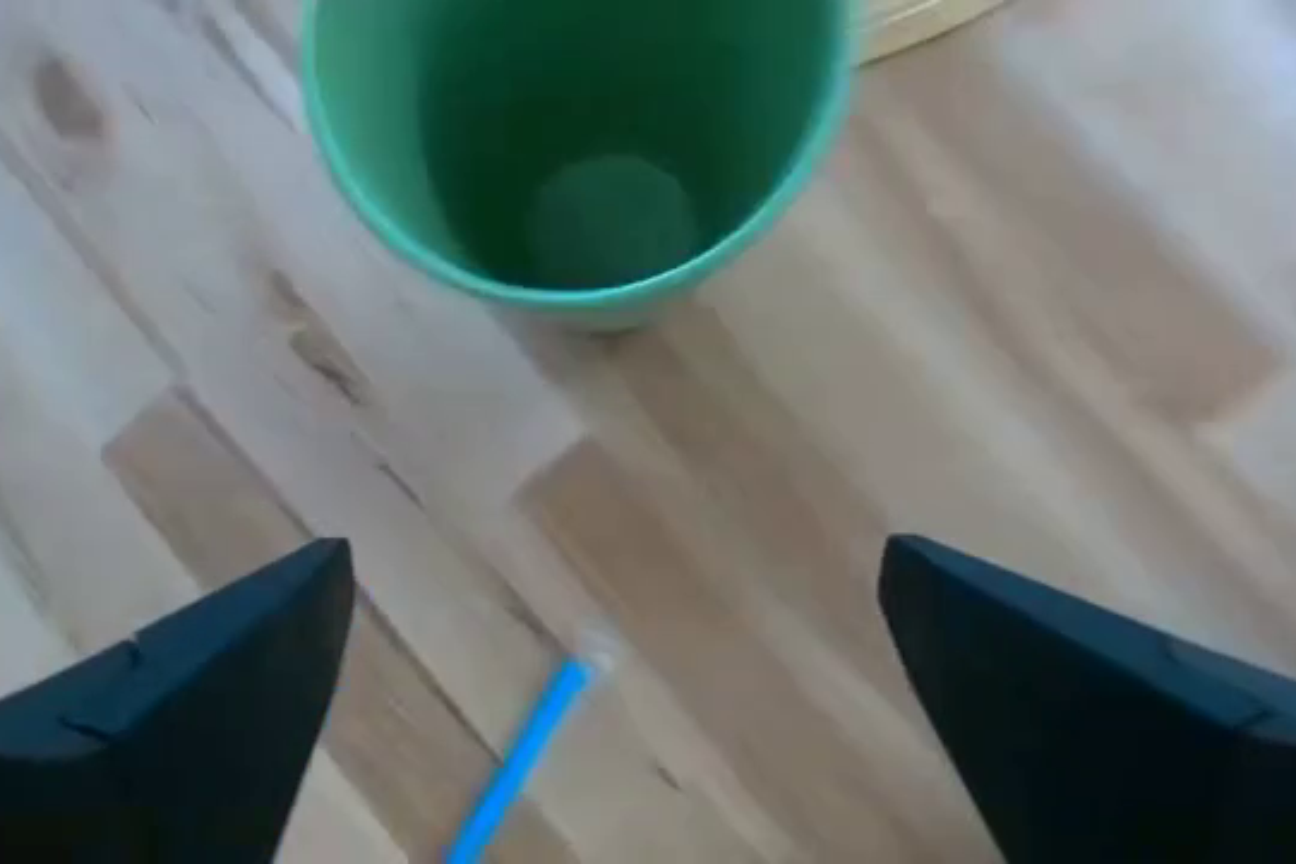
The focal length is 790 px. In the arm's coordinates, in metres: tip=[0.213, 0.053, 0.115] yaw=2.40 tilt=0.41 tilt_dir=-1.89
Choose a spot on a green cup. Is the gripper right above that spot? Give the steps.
Green cup: pixel (572, 142)
Spot straight below the gripper: (663, 502)
Offset right in the image ≈ -0.025 m
Offset up in the image ≈ 0.102 m
Image right, in the arm's axes = (cos(yaw), sin(yaw)) = (cos(2.40), sin(2.40)) = (-0.737, 0.675)
Image up, in the arm's axes = (-sin(yaw), cos(yaw)) = (-0.675, -0.737)
Move = offset right * image right + offset up * image up = -0.025 * (-0.737, 0.675) + 0.102 * (-0.675, -0.737) = (-0.050, -0.092) m
New position = tip + move = (0.213, 0.053) + (-0.050, -0.092) = (0.163, -0.039) m
Length of the move = sqrt((-0.050)^2 + (-0.092)^2) = 0.105 m
Lined up (within 0.02 m)? 0.105 >= 0.02, so no
